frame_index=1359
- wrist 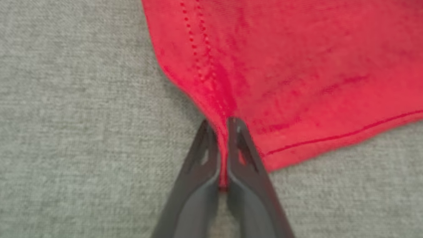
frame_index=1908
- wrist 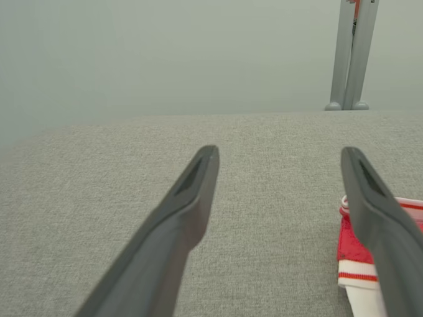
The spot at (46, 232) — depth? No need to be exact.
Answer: around 27 cm
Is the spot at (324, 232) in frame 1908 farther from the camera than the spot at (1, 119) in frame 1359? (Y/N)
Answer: Y
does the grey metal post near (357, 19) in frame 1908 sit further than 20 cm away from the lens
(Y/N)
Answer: Y
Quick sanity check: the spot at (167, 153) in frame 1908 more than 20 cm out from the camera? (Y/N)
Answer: Y
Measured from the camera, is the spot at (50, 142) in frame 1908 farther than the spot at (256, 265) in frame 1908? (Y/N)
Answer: Y
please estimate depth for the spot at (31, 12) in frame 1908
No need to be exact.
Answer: around 66 cm
